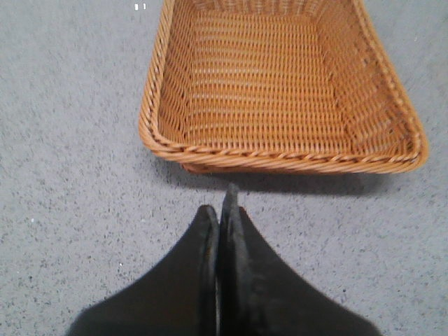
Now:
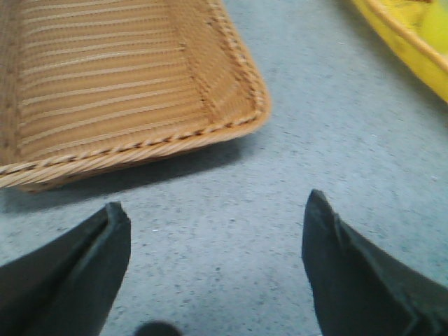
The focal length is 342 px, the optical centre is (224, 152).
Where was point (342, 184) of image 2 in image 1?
out of view
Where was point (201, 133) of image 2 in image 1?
[358, 161]
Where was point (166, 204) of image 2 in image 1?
[300, 215]
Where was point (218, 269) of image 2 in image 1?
[344, 290]
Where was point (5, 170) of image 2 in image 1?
[196, 148]
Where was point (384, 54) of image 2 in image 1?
out of view
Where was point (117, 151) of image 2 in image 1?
[285, 156]
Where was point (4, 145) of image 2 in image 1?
[177, 128]
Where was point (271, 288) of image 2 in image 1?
[395, 327]
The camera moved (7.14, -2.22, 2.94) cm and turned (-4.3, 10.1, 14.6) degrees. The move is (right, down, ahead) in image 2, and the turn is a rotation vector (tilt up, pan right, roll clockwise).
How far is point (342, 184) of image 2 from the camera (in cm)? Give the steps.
Match in image 1: out of view, so can't triangulate
Estimated depth ≈ 31.5 cm
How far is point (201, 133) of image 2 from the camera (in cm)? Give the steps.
Match in image 1: (358, 161)
Lens distortion: small
Without the rotation = (358, 161) rotated by (4.3, -10.1, -14.6) degrees = (288, 111)
Parallax in x = 288 - 201 = 87 px
Pixels from centre = 288 - 224 = 64 px
Depth = (focal length * move right - pixels from centre * move ahead) / parallax = (342 * 7.14 - 64 * 2.94) / 87 = (2441.88 - 188.16) / 87 = 2253.72 / 87 = 25.9 cm
